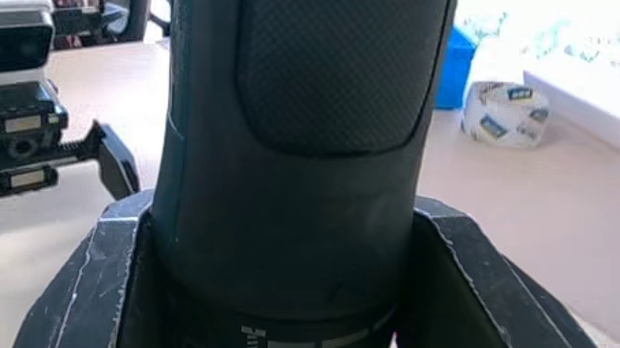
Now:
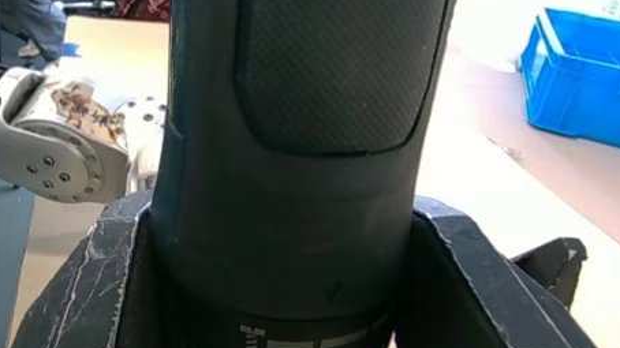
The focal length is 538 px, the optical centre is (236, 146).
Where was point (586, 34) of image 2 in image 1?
hidden
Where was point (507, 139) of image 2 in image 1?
hidden
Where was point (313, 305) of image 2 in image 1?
on the gripper
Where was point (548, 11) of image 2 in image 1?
out of view
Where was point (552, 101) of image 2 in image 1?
hidden
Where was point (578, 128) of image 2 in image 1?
hidden
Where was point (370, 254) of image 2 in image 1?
on the gripper
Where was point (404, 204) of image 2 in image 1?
on the gripper
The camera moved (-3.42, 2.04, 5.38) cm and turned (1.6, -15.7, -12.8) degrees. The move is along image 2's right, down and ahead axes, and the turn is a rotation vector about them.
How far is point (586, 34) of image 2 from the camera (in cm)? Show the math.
In image 1: hidden, so can't triangulate
Depth ≈ 69.4 cm
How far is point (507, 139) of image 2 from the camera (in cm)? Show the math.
In image 1: hidden, so can't triangulate
Depth ≈ 50.2 cm
